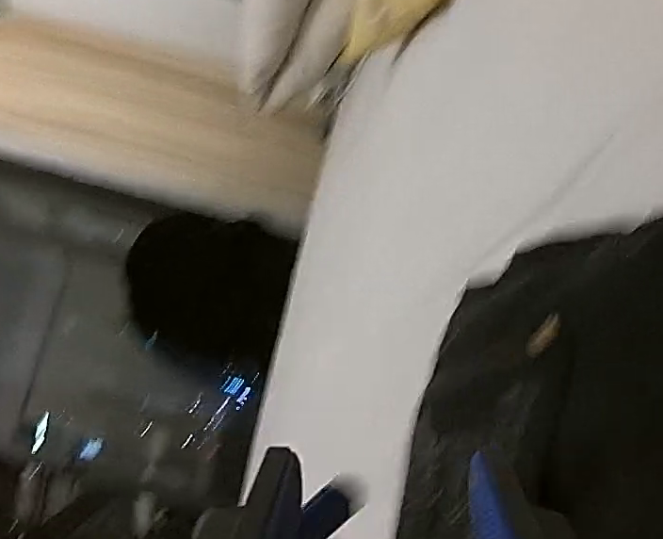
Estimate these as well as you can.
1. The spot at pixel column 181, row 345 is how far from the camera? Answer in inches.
I'd say 86.3 inches.
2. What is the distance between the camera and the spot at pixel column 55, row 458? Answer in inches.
Close to 97.4 inches.
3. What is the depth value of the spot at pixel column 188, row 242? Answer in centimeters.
The depth is 215.5 centimeters.
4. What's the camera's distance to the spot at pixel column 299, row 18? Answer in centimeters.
Somewhere near 169.0 centimeters.
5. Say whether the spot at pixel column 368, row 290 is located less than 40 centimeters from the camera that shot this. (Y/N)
N
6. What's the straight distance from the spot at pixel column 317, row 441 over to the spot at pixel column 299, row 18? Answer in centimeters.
Straight line: 138.9 centimeters.
